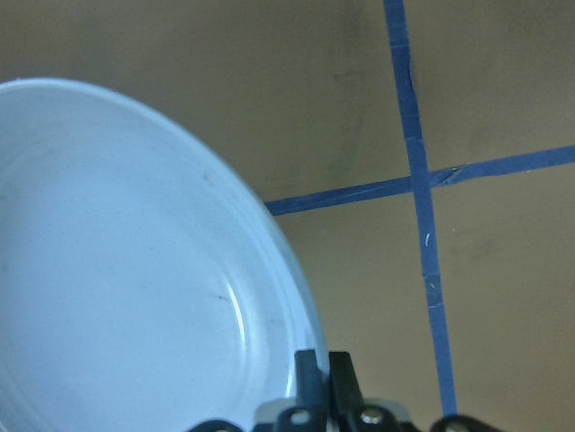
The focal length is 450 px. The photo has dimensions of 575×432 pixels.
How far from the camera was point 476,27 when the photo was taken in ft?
0.764

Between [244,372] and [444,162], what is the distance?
6.24 inches

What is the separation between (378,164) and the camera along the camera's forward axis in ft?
0.863

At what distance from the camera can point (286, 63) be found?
0.819 ft

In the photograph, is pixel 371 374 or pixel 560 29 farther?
pixel 371 374

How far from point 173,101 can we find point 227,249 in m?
0.110

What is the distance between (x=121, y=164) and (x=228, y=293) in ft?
0.243

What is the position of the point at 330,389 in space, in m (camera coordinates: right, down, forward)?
(0.013, 0.054, 0.140)

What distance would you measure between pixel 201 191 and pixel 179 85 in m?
0.095

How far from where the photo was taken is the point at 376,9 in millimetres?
235

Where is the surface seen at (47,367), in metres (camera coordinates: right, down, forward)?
(-0.114, 0.072, 0.215)

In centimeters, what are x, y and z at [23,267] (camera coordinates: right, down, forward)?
(-12.1, 2.4, 20.8)

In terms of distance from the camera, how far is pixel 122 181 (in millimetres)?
201

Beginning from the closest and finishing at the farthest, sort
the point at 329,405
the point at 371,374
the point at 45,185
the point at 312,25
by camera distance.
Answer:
the point at 329,405
the point at 45,185
the point at 312,25
the point at 371,374

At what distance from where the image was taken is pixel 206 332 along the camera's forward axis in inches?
8.27

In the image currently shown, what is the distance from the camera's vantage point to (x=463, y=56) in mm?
238

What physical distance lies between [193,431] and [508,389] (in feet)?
0.884

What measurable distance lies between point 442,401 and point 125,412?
8.35 inches

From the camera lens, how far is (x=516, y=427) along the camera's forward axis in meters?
0.314

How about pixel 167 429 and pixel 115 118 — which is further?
pixel 167 429

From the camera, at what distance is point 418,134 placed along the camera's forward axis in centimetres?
25.4

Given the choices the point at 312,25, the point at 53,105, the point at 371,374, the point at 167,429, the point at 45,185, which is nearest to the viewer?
the point at 53,105
